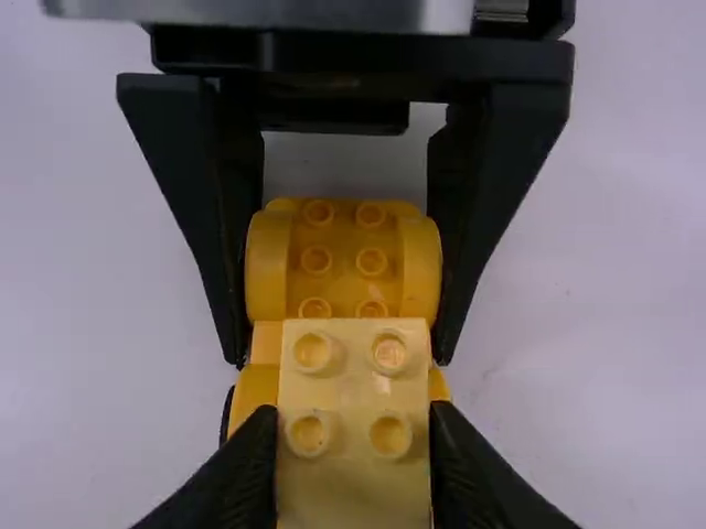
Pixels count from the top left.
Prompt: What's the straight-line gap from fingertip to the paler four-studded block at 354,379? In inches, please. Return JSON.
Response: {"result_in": 0.5}

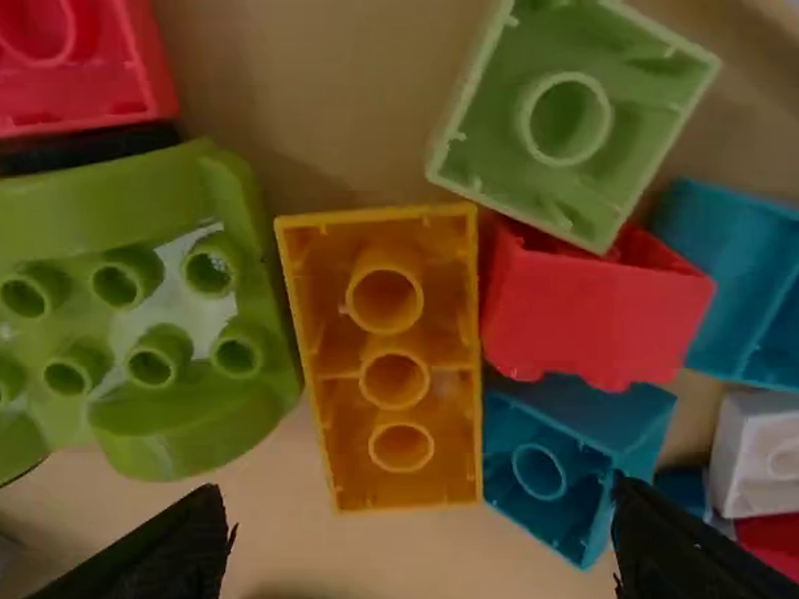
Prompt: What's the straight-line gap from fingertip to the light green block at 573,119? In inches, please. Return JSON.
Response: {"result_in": 2.9}

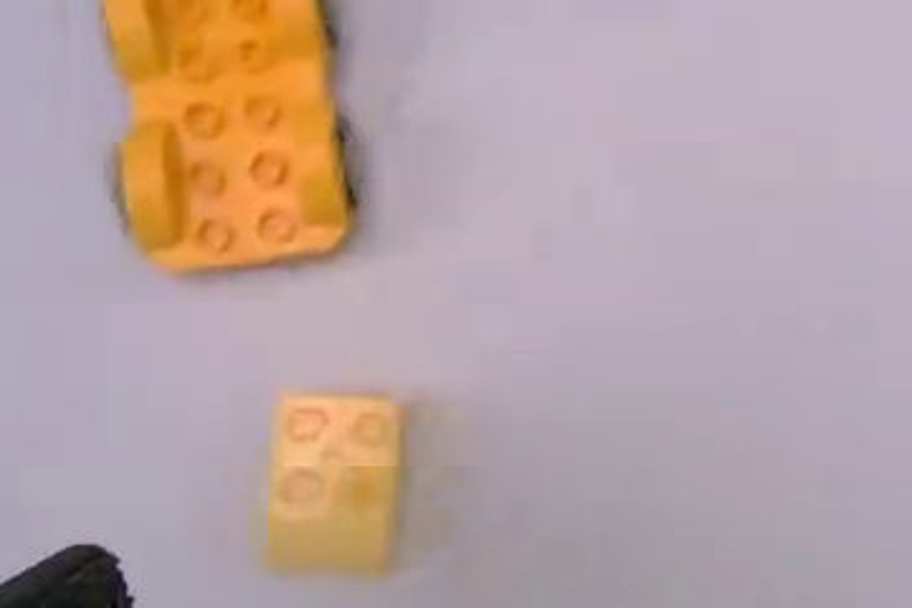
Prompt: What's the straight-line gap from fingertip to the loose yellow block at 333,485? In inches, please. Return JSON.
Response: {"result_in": 6.9}

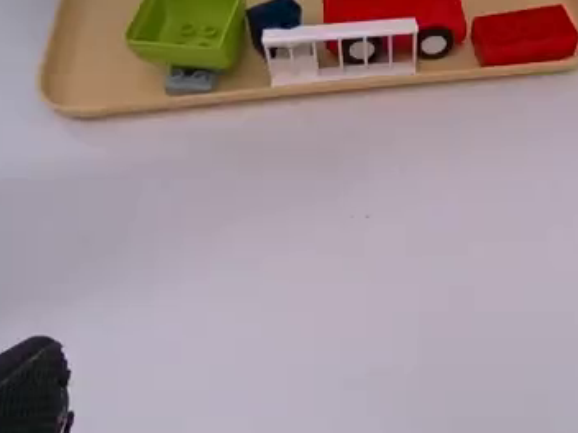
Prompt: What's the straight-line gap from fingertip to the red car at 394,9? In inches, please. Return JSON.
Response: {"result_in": 14.0}

